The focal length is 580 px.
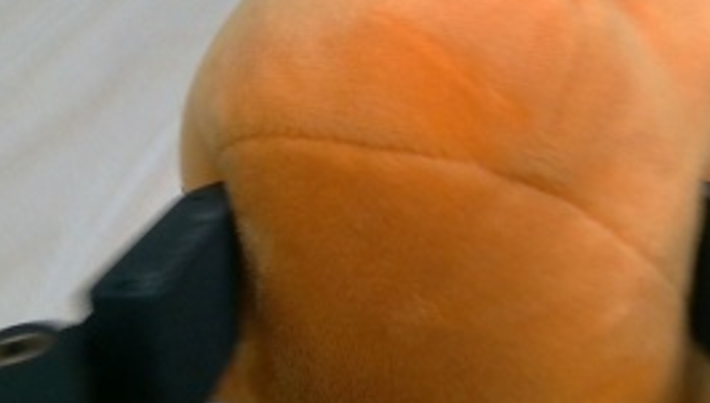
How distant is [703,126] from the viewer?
0.259 feet

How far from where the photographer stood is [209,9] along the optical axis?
22.4cm

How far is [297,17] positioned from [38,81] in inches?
6.26

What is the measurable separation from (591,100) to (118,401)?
0.066 meters

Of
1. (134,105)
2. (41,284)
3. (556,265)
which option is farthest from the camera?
(134,105)

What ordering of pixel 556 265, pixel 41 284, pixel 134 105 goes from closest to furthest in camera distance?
1. pixel 556 265
2. pixel 41 284
3. pixel 134 105

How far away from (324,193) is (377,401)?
0.095 ft

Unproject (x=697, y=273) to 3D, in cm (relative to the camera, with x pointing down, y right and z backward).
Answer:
(1.0, 4.9, -7.9)

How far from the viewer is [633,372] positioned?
0.073m

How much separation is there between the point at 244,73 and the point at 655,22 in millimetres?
59

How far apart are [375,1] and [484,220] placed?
0.107 ft

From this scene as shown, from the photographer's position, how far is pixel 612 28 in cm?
7.3

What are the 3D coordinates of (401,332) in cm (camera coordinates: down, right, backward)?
(1.7, 0.6, -7.6)

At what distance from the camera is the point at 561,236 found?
0.070m

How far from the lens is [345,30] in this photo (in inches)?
3.05

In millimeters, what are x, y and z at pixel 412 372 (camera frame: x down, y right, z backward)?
(22, 8, -76)

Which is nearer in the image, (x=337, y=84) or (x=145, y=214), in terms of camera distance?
(x=337, y=84)

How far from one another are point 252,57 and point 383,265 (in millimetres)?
35

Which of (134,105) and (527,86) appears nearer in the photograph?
(527,86)

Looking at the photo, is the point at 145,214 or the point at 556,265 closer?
the point at 556,265

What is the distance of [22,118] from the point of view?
0.197 metres

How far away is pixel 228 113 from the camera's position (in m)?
0.085

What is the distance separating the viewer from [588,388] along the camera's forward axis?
0.236 ft
